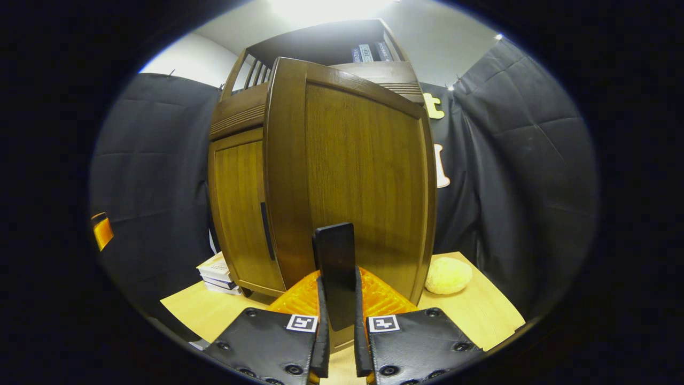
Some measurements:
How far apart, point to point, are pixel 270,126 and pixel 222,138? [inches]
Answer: 9.1 in
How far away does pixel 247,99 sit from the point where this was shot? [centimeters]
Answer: 22.8 cm
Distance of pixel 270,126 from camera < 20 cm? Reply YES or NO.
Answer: YES
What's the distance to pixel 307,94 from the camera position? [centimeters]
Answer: 12.9 cm
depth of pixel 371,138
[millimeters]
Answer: 168 mm
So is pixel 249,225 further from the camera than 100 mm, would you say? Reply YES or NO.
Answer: YES
